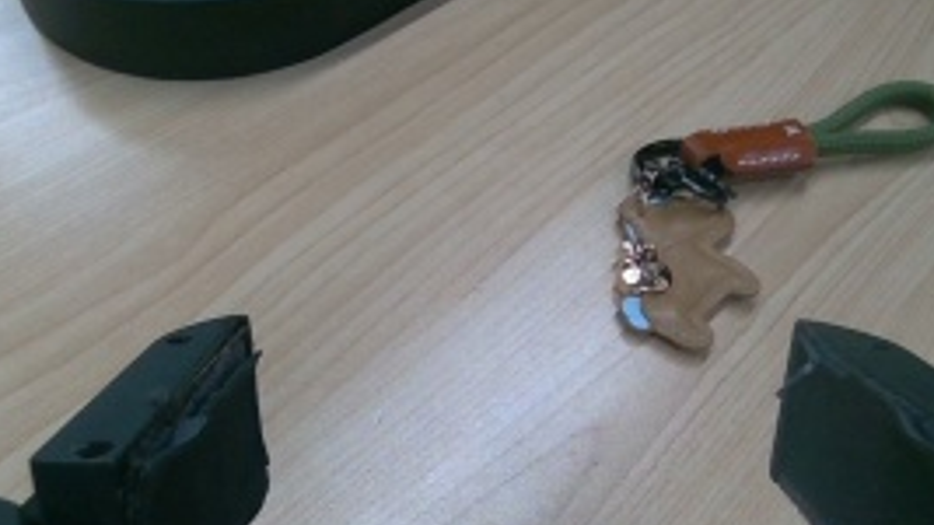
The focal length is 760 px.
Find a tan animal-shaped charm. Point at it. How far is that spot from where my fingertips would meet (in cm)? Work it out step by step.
Where the fingertips would meet: at (506, 345), depth: about 10.8 cm
Tan animal-shaped charm: at (680, 278), depth: about 22.0 cm
Ahead = object depth - fingertip depth = 22.0 - 10.8 = 11.2 cm
Right of the fingertips: about 5.5 cm
Down from the fingertips: about -2.4 cm
Total distance = sqrt(ahead^2 + right^2 + down^2) = sqrt(11.2^2 + 5.5^2 + (-2.4)^2) = 12.7 cm
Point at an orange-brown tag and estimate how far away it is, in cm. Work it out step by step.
Pixel: (764, 152)
Opposite edges: (687, 160), (812, 144)
Apparent size = sqrt((812 - 687)^2 + (160 - 144)^2) = 126 px
True size: about 4.2 cm
Distance = focal length * true size / apparent size = 760 * 4.2 / 126 = 25.3 cm
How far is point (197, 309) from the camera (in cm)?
21.1
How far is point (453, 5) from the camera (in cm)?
29.1
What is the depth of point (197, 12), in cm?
24.3
